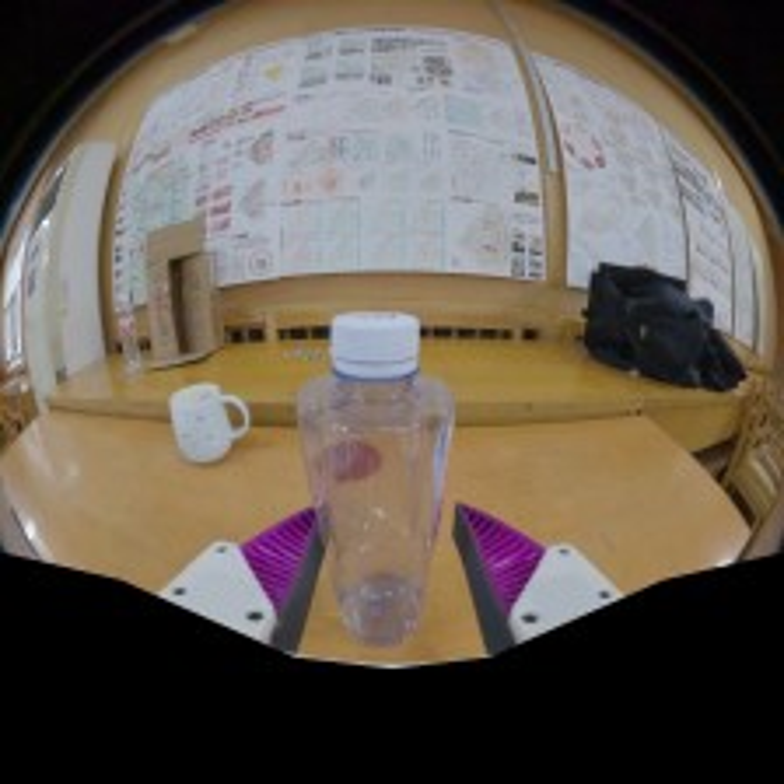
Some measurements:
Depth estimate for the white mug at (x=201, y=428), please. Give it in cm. Its depth is about 35.4 centimeters.
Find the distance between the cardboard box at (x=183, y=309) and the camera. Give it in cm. 73.1 centimeters, roughly.
